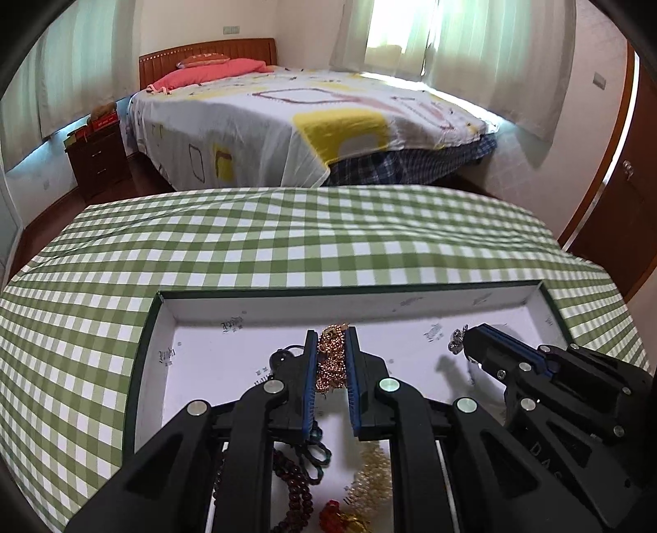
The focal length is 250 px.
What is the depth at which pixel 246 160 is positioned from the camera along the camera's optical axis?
0.415 m

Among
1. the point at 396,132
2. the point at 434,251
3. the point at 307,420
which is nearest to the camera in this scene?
the point at 307,420

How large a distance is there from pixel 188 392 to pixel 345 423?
0.102 meters

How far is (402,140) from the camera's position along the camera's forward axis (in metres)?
0.502

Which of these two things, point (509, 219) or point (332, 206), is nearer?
point (332, 206)

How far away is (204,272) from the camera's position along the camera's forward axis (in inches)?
7.91

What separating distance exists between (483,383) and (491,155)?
1.619 metres

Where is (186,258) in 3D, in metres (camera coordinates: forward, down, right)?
(0.210, -0.016, -0.138)

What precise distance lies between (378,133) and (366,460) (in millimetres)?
496

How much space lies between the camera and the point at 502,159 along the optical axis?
3.868ft

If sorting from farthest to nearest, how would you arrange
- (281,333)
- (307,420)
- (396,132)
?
(396,132), (281,333), (307,420)

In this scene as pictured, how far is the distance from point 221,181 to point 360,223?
1.338 feet

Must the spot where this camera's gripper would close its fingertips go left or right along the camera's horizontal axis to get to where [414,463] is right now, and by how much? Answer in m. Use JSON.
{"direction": "right", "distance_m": 0.020}

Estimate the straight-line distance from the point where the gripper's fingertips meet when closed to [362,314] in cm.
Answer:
5.2

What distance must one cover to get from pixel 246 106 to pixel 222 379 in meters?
0.449

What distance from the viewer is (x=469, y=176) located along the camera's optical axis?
140.3cm

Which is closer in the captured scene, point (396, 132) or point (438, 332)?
point (438, 332)

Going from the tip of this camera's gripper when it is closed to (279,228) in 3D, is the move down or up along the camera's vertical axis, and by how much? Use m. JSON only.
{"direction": "up", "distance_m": 0.083}

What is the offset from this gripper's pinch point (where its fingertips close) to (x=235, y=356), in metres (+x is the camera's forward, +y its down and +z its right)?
(0.023, 0.020, -0.064)

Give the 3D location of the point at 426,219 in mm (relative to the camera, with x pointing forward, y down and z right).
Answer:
(318, -75, 128)

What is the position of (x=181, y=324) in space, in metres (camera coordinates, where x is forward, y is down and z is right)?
(0.161, 0.037, -0.112)

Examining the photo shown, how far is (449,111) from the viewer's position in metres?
0.888

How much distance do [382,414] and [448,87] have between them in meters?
1.710

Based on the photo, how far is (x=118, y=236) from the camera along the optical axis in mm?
218

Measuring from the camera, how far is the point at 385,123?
426 mm

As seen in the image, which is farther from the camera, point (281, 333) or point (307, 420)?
point (281, 333)

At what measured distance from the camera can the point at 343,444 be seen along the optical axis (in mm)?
124
